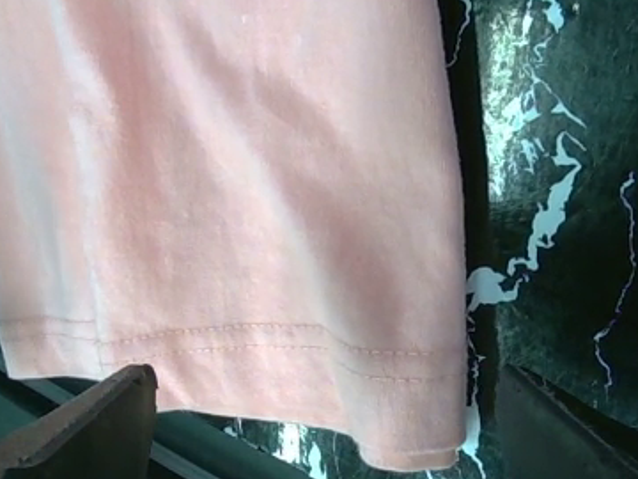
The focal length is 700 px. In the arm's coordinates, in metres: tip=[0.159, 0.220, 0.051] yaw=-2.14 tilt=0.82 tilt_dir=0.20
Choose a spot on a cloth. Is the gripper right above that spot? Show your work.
Cloth: at (185, 54)
Going straight down, the gripper lands at: (375, 353)
Offset right in the image ≈ -0.066 m
Offset up in the image ≈ 0.068 m
Image right, in the arm's axes = (cos(yaw), sin(yaw)) = (cos(-2.14), sin(-2.14)) = (-0.539, -0.842)
Image up, in the arm's axes = (-sin(yaw), cos(yaw)) = (0.842, -0.539)
Move = offset right · image right + offset up · image up = -0.066 · (-0.539, -0.842) + 0.068 · (0.842, -0.539) = (0.093, 0.019) m
New position = tip + move = (0.159, 0.220) + (0.093, 0.019) = (0.252, 0.239) m
Distance to move = √(0.093² + 0.019²) = 0.095 m
Lined up (within 0.02 m)? 0.095 ≥ 0.02, so no
